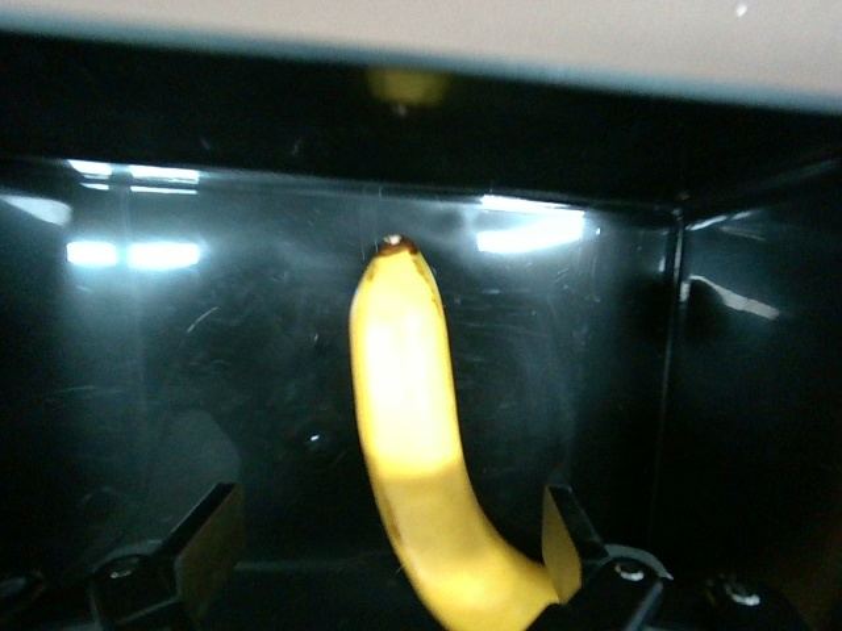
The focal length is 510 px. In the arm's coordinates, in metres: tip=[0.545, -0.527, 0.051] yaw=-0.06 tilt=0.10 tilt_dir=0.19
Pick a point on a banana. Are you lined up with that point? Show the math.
Banana: pixel (471, 579)
Where the gripper would land: (392, 499)
Gap right in the image ≈ 0.028 m
Gap up in the image ≈ -0.029 m
Image right, in the arm's axes = (cos(yaw), sin(yaw)) = (cos(-0.06), sin(-0.06)) = (0.998, -0.060)
Image up, in the arm's axes = (-sin(yaw), cos(yaw)) = (0.060, 0.998)
Move = gap right · image right + gap up · image up = 0.028 · (0.998, -0.060) + (-0.029) · (0.060, 0.998) = (0.026, -0.031) m
Goal = tip + move = (0.545, -0.527) + (0.026, -0.031) = (0.571, -0.558) m
Distance to move = √(0.026² + (-0.031)²) = 0.040 m
Lined up (within 0.02 m)? 0.040 ≥ 0.02, so no
